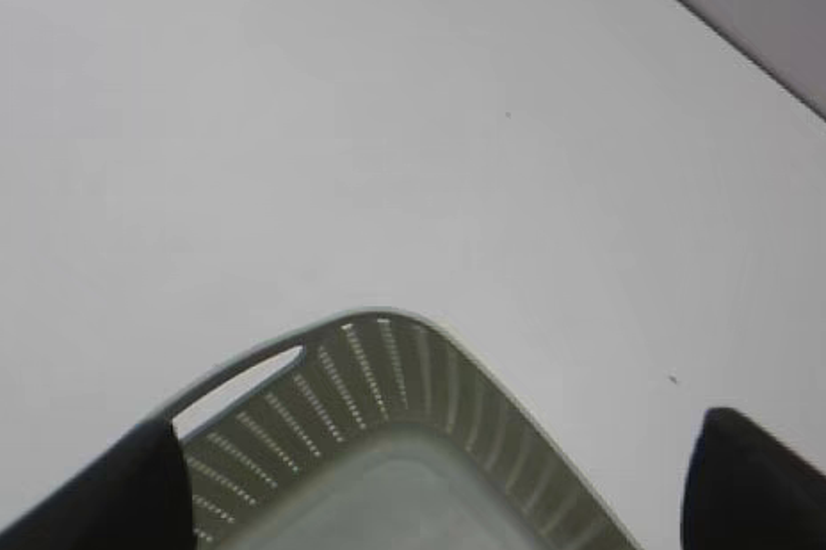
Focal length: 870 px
- how far left or right do the fingers have to go to be in line with the basket seen at (x=467, y=415)
In cm, please. Return JSON. Use signs: + is left.
- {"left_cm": -1.2}
- Tell me whether the jaws would still fall short of the basket seen at (x=467, y=415) once pushed 29 centimeters along their axis. Return JSON.
- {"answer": false}
